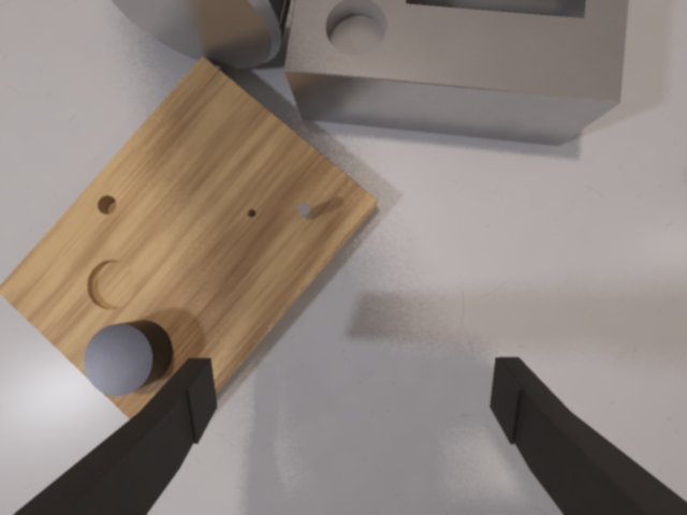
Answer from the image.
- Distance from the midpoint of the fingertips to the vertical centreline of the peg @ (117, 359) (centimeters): 11.2 centimetres
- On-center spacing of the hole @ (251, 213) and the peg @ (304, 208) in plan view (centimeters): 3.0 centimetres
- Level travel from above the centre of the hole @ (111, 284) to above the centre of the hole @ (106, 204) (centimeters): 4.4 centimetres
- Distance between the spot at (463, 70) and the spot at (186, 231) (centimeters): 15.6 centimetres
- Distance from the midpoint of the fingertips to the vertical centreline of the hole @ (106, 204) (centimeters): 15.7 centimetres
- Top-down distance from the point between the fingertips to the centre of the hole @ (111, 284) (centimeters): 13.5 centimetres
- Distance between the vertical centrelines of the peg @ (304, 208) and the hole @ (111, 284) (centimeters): 11.2 centimetres
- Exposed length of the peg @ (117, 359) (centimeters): 1.8 centimetres
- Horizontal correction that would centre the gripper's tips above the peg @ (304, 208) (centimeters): 7.8 centimetres
